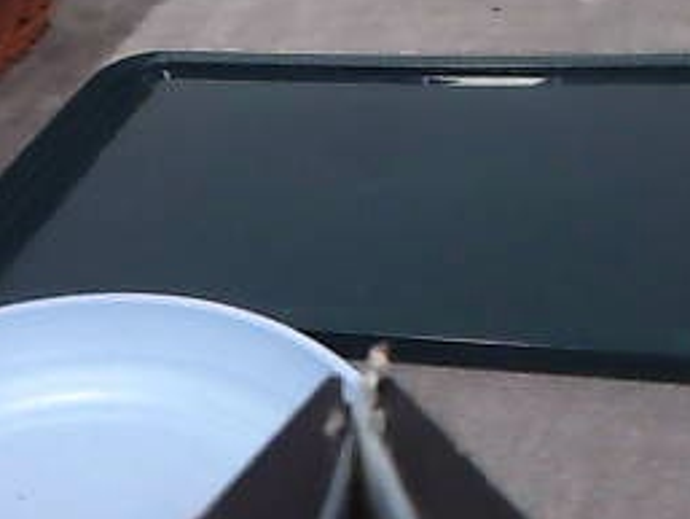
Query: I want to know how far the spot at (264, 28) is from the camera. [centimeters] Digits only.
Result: 51
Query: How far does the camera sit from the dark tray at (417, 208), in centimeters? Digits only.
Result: 38
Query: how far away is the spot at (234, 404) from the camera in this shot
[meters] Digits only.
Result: 0.31
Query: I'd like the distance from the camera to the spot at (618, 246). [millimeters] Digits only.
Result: 347
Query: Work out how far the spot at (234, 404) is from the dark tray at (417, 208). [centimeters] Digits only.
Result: 10
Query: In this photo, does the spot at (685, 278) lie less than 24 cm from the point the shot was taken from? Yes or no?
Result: No
